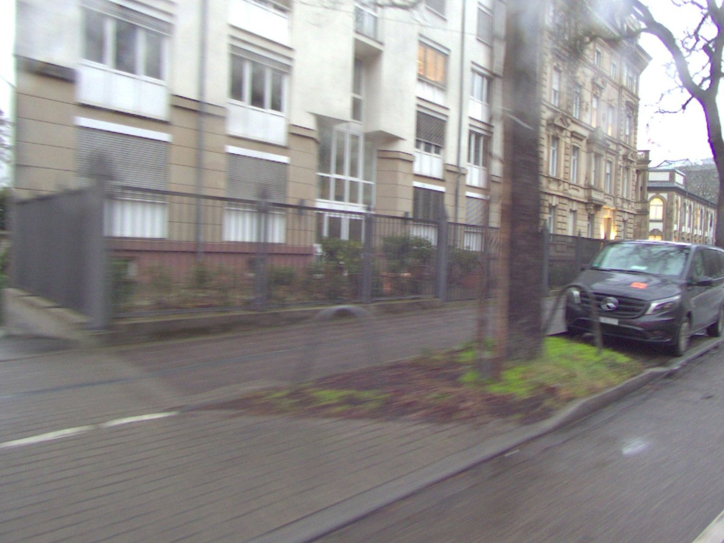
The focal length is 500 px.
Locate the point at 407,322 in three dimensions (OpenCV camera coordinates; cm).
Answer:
(83, 89, 897)

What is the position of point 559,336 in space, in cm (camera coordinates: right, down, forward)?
(330, 104, 830)

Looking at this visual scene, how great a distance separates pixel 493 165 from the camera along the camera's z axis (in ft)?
17.2

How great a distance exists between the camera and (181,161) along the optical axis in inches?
516

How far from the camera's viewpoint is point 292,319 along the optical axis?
335 inches

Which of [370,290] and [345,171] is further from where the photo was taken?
[345,171]

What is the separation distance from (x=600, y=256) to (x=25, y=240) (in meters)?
11.1

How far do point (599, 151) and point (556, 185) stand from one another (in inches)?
281

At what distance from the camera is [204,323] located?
7.39m

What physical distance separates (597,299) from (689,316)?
2.21 meters

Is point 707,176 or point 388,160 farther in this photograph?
point 707,176

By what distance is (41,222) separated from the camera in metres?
8.79

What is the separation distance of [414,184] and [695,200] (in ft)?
152

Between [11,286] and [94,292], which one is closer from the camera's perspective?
[94,292]

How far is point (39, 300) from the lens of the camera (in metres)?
8.44

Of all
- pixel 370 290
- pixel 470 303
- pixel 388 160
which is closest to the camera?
pixel 370 290

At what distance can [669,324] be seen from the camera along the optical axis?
7626mm

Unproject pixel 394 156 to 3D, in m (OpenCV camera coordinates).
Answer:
(1.26, -4.26, 19.05)

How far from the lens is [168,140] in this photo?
12905mm

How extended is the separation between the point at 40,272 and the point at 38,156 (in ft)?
11.3

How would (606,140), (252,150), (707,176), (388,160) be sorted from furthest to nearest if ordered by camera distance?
(707,176), (606,140), (388,160), (252,150)

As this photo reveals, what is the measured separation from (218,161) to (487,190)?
10.3 m

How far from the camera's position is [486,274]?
5.36 m
